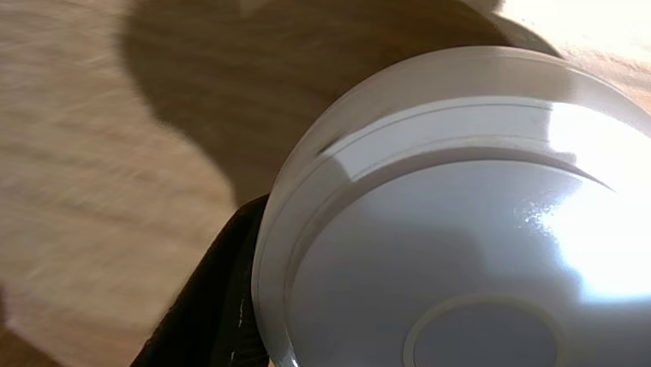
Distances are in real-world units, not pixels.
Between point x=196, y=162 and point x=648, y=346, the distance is 13.4 centimetres.
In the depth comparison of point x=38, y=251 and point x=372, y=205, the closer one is point x=372, y=205.
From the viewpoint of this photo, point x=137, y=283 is 19.7 centimetres away.
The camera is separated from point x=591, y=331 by 7.9 centimetres.
